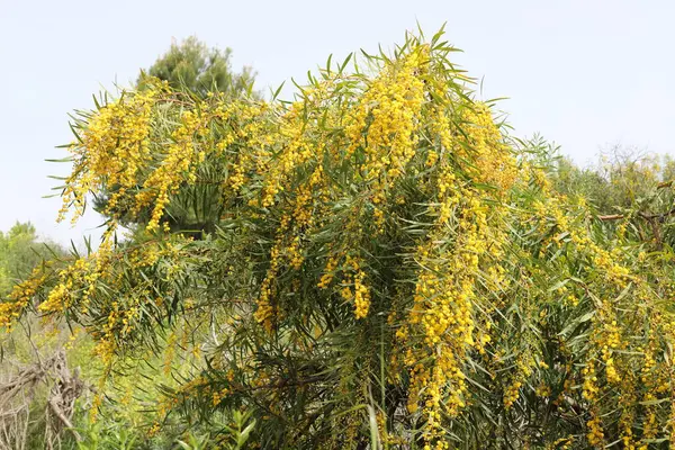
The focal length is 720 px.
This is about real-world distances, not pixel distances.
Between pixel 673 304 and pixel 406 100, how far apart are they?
126cm

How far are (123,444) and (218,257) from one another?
1.29 m

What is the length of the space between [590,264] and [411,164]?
861 mm

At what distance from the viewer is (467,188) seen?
232 cm

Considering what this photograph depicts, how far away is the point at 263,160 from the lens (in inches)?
117

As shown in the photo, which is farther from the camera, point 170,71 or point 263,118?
point 170,71

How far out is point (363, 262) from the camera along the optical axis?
2.29m

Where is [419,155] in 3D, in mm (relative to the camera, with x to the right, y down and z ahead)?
(266, -226, 2334)

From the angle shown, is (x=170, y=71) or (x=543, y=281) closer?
(x=543, y=281)

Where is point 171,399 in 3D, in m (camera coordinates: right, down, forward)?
(-0.78, 0.82, 3.37)

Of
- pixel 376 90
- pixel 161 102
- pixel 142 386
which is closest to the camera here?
pixel 376 90

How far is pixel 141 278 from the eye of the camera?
3023 millimetres

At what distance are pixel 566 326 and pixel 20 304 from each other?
200 cm

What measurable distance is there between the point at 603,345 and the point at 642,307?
189mm

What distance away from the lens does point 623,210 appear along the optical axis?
352cm

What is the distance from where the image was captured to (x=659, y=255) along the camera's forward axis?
3121mm

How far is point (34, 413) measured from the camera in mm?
6031

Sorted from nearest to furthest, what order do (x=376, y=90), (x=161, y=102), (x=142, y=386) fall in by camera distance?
(x=376, y=90) → (x=161, y=102) → (x=142, y=386)

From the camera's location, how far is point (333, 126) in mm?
2740

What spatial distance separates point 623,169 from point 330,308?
10.1 meters

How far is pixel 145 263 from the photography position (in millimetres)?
2990

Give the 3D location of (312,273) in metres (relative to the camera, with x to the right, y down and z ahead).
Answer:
(-0.10, 0.19, 2.72)

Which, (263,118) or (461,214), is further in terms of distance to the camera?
(263,118)
